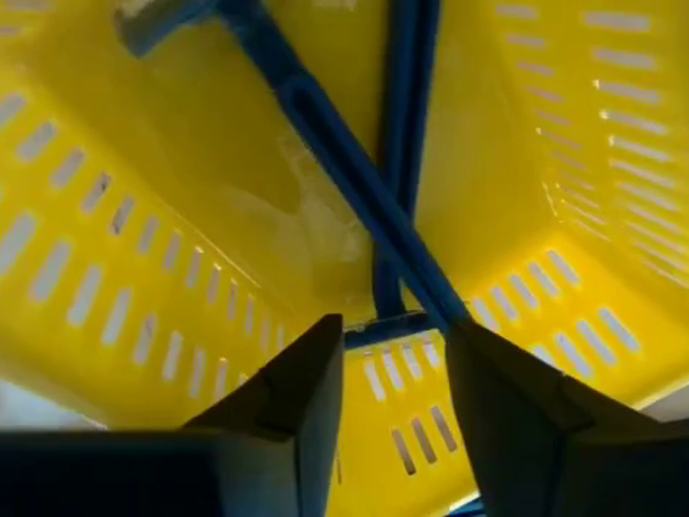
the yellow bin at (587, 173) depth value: 11.3 centimetres
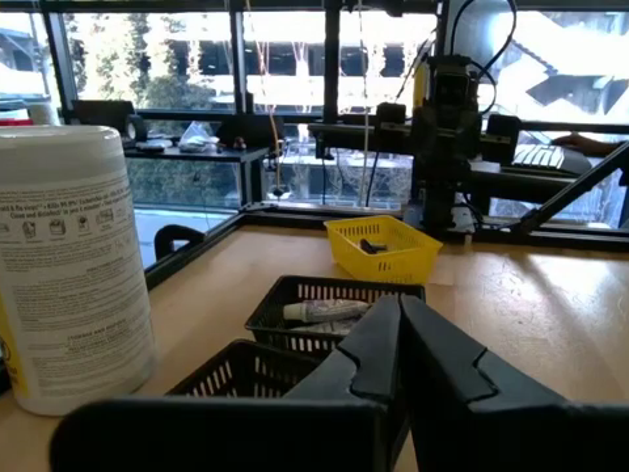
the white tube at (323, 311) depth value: 44.1 centimetres
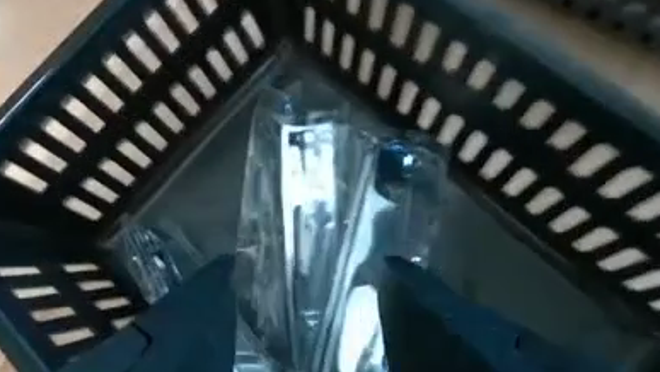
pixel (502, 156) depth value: 13.7 centimetres
